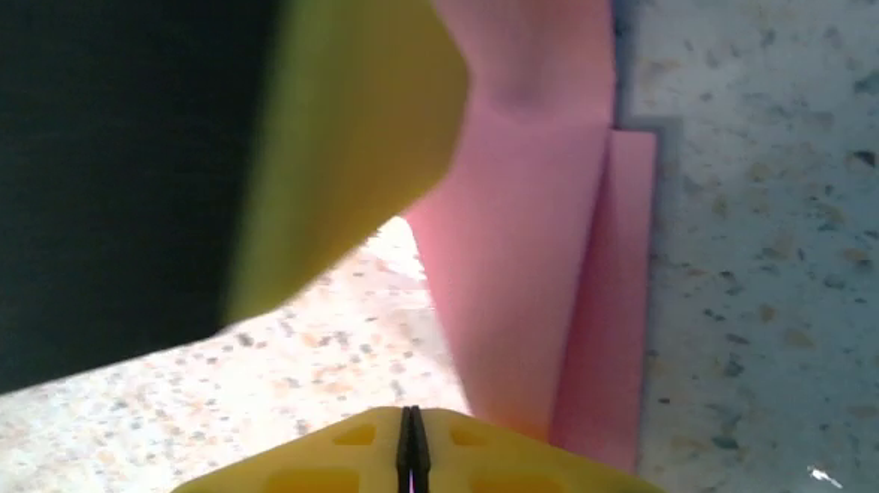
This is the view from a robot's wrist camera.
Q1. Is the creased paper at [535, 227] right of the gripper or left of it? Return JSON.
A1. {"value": "right"}

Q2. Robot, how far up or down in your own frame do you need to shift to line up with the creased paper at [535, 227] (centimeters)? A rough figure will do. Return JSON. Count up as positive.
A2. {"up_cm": 3}

